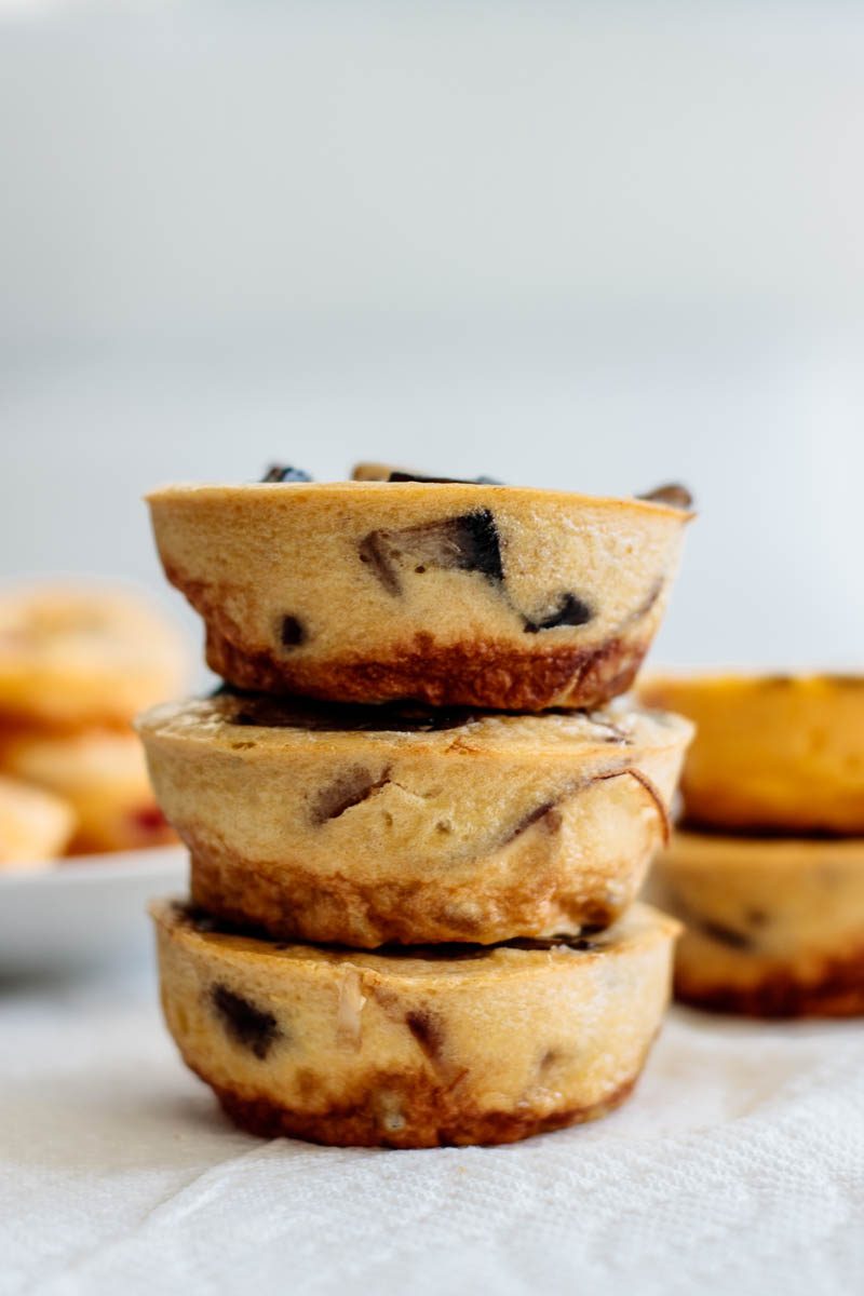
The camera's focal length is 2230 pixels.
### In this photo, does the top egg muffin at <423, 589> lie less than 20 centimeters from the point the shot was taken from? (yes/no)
No

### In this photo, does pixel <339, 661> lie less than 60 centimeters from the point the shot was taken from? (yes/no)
Yes

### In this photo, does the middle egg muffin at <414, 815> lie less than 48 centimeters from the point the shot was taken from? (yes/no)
Yes

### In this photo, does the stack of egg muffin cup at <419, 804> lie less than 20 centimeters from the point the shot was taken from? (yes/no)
No

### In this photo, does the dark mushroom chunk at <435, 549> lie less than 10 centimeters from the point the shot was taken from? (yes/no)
No

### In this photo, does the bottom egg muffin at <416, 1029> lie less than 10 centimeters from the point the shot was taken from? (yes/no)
No

